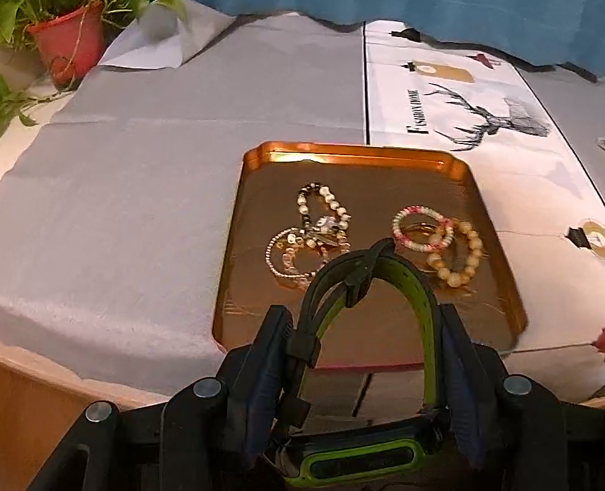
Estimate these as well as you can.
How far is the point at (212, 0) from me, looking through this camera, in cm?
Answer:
65.9 cm
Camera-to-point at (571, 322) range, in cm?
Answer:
29.0 cm
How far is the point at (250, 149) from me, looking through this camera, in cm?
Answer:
41.2 cm
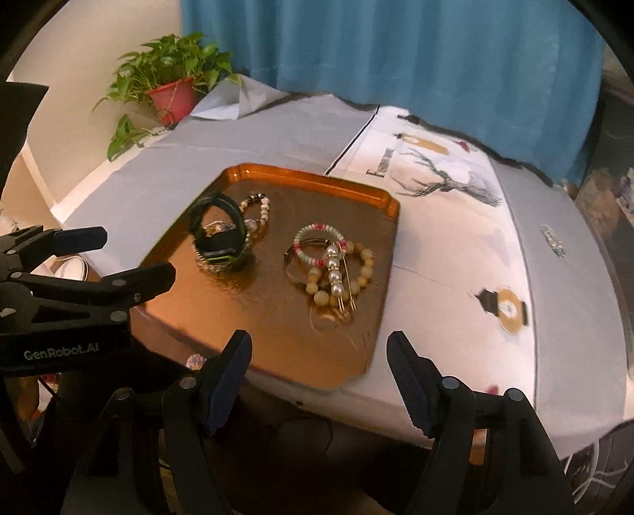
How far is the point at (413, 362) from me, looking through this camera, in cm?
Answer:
8.6 cm
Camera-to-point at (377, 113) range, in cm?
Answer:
57.5 cm
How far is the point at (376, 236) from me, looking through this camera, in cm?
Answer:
27.4 cm
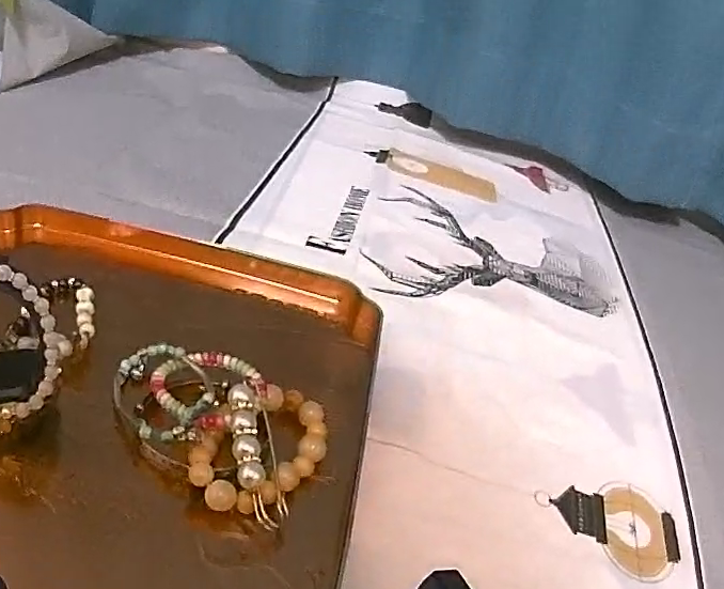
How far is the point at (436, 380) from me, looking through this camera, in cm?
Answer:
37.3 cm
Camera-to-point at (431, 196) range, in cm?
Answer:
59.6 cm
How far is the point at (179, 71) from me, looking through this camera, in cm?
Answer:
75.4 cm
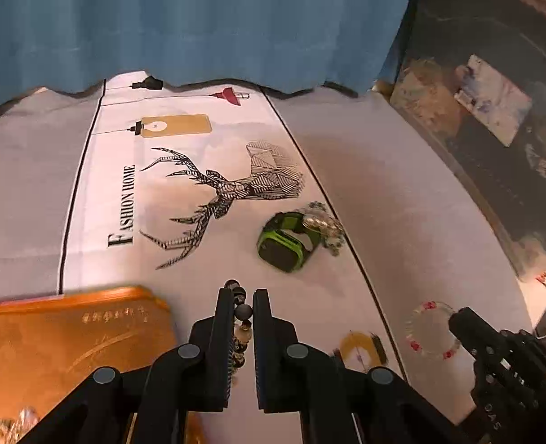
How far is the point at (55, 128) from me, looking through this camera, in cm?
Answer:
34.7 cm
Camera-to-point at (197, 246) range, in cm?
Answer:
28.0 cm
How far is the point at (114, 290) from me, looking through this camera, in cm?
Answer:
21.5 cm
